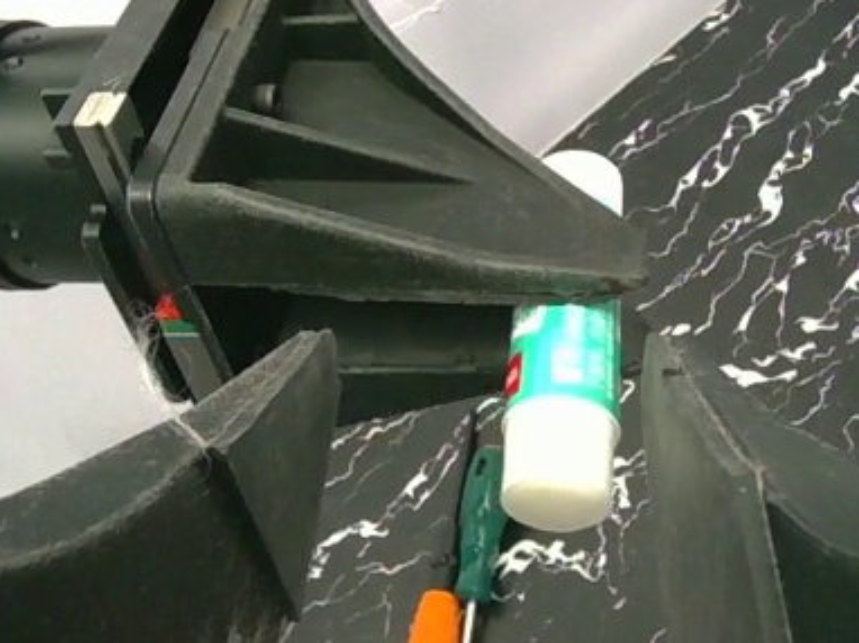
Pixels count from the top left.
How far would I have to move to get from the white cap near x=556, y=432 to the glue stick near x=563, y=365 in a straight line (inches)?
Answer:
0.5 in.
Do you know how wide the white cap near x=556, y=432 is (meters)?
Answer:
0.017 m.
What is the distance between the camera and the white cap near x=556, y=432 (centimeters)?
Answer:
15.1 cm.
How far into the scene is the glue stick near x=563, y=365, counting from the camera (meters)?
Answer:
0.158 m.
